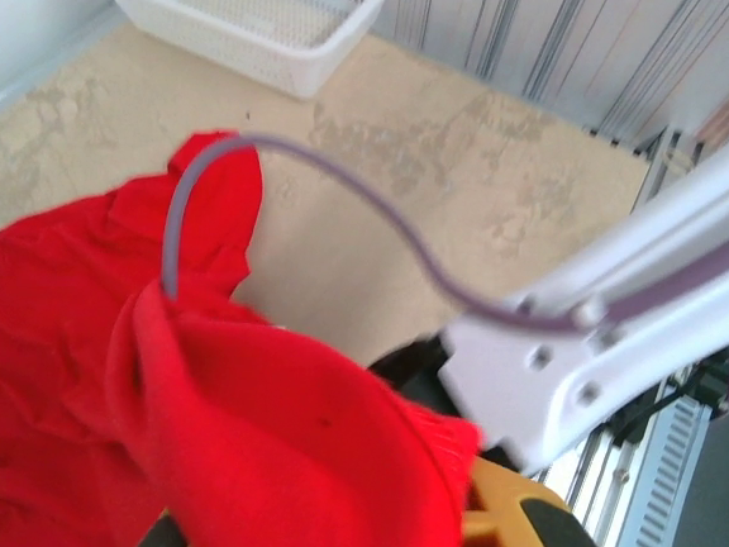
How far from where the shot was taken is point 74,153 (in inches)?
22.01

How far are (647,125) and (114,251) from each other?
66.6 centimetres

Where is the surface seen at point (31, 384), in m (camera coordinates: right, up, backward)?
(-0.292, -0.097, -0.425)

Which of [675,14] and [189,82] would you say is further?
[189,82]

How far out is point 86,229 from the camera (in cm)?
49.1

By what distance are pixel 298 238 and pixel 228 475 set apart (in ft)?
1.53

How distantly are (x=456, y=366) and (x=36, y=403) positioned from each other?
0.40 meters

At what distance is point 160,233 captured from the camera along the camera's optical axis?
49.2cm

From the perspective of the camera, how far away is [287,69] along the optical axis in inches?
21.73

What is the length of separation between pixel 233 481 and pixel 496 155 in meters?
0.58

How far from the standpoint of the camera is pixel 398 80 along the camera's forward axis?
2.116 ft

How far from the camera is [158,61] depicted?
632 mm

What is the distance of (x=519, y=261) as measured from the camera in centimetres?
53.3

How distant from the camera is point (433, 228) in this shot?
54.5 centimetres

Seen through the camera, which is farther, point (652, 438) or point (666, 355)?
point (652, 438)

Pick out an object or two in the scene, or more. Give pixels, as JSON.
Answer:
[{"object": "cable", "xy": [370, 196]}]

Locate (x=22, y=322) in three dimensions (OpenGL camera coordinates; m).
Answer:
(-0.317, -0.045, -0.448)

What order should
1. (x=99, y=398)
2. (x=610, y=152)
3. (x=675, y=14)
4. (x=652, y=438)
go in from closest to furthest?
(x=99, y=398) → (x=652, y=438) → (x=675, y=14) → (x=610, y=152)
